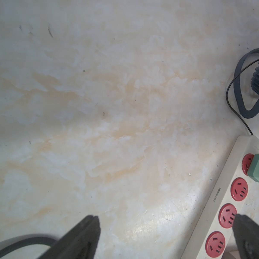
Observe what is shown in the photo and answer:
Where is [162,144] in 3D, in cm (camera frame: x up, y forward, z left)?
(-2.2, 21.5, -5.1)

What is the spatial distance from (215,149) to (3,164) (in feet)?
0.940

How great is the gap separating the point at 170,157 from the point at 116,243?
0.133 m

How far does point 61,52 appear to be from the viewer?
20.3cm

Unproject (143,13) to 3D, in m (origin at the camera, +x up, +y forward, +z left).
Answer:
(0.159, 0.220, -0.023)

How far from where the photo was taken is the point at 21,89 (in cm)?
19.6

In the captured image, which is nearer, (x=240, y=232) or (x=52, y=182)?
(x=240, y=232)

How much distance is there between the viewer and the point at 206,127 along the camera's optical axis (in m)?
0.227

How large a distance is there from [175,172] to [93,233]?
15.6 centimetres

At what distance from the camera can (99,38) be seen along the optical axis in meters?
0.210

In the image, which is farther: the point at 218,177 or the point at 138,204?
the point at 218,177

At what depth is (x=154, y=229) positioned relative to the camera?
8.17 inches

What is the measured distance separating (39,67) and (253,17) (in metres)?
0.379

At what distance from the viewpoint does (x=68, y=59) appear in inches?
8.02

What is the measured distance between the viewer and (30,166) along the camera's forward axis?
19.3 centimetres

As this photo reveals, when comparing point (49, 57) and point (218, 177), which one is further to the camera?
point (218, 177)

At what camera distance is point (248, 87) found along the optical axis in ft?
0.799
